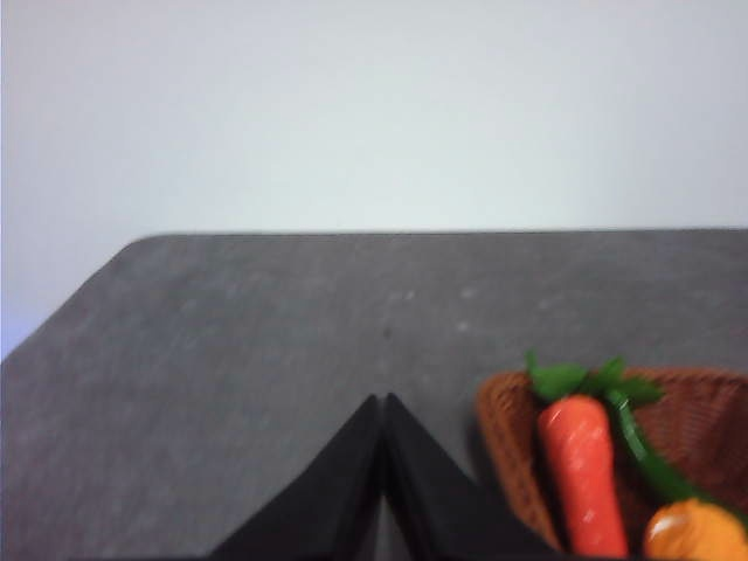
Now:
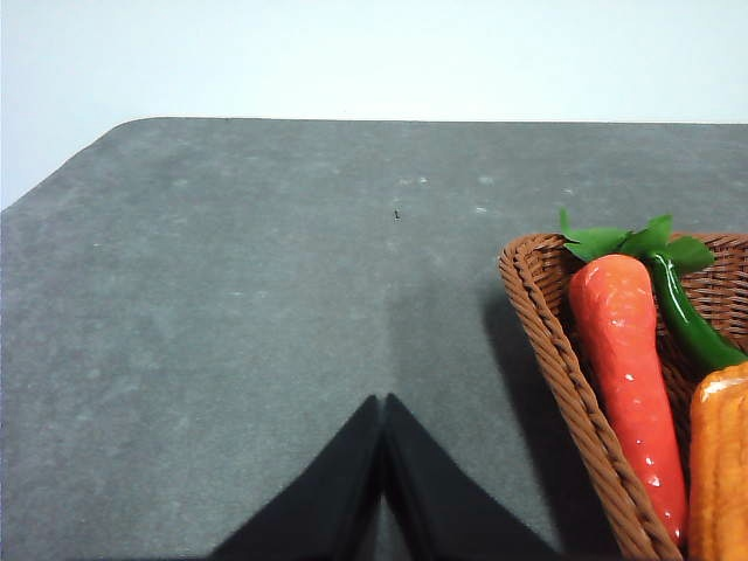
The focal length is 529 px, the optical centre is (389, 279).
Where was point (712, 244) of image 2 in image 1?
[664, 378]
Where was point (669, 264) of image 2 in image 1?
[623, 402]
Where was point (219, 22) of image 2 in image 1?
[226, 153]
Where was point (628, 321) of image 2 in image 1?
[586, 463]
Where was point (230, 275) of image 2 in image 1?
[237, 402]
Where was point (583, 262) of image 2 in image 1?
[549, 400]
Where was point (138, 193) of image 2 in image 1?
[151, 316]
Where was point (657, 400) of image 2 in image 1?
[612, 537]
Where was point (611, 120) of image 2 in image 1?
[582, 229]
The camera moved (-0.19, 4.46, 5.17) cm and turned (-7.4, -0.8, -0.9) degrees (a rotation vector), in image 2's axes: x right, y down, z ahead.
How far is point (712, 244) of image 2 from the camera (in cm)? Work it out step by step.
Match in image 1: (664, 378)
Lens distortion: small
Without the rotation = (664, 378) rotated by (7.4, 0.8, 0.9) degrees = (668, 313)
Disparity in y = 313 - 244 = 69 px
Pixels from centre = 313 - 279 = 34 px
Depth = (focal length · move down - pixels from centre · move ahead) / disparity = (529 · 4.46 - 34 · 5.17) / 69 = (2359.34 - 175.78) / 69 = 2183.56 / 69 = 31.6 cm
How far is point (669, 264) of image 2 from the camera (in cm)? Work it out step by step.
Match in image 1: (623, 402)
Lens distortion: small
Without the rotation = (623, 402) rotated by (7.4, 0.8, 0.9) degrees = (625, 336)
Disparity in y = 336 - 264 = 72 px
Pixels from centre = 336 - 279 = 57 px
Depth = (focal length · move down - pixels from centre · move ahead) / disparity = (529 · 4.46 - 57 · 5.17) / 72 = (2359.34 - 294.69) / 72 = 2064.65 / 72 = 28.7 cm
